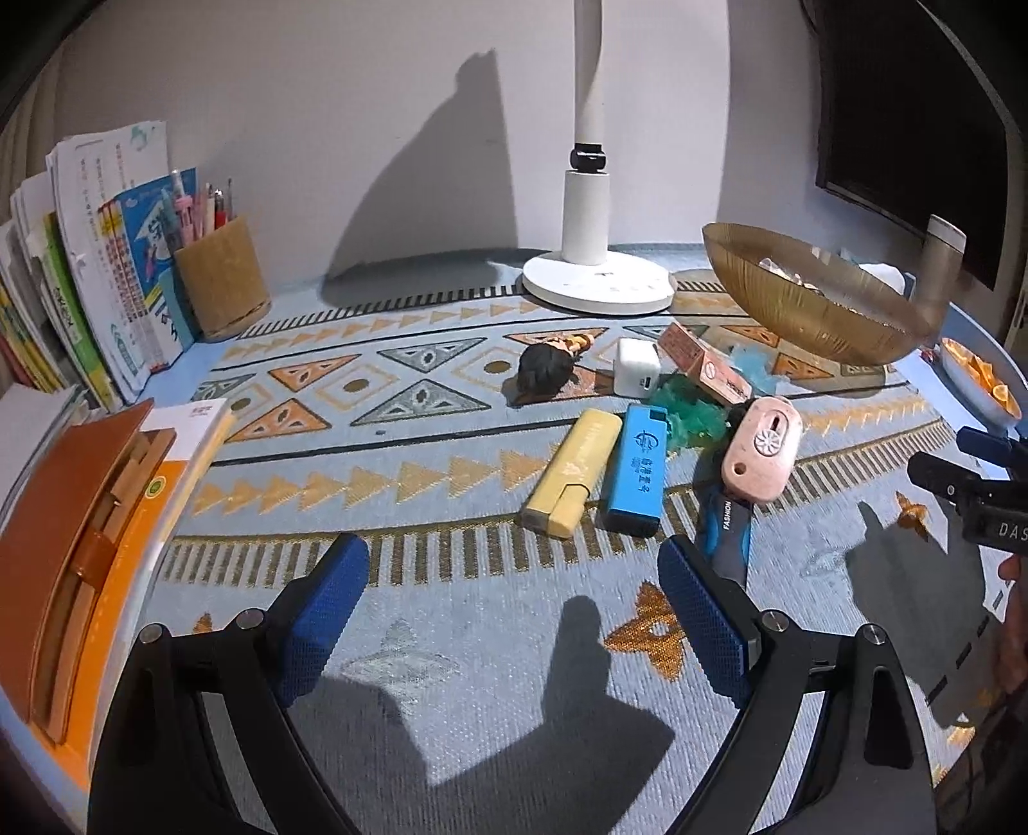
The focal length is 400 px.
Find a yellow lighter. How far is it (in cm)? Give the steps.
Pixel: (572, 473)
Opposite edges: (550, 461), (598, 484)
Apparent size = sqrt((598 - 550)^2 + (484 - 461)^2) = 53 px
Real size: about 2.5 cm
Depth = focal length * real size / apparent size = 400 * 2.5 / 53 = 18.9 cm
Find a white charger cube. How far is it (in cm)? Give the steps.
Pixel: (637, 370)
Opposite edges: (613, 366), (661, 372)
Apparent size = sqrt((661 - 613)^2 + (372 - 366)^2) = 48 px
Real size: about 2.9 cm
Depth = focal length * real size / apparent size = 400 * 2.9 / 48 = 24.2 cm
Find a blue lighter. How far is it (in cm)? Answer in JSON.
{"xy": [637, 479], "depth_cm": 17.3}
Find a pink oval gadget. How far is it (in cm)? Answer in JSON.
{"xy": [762, 457], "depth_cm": 15.8}
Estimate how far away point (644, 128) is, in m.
0.342
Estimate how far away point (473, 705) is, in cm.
11.2
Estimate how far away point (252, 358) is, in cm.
30.4
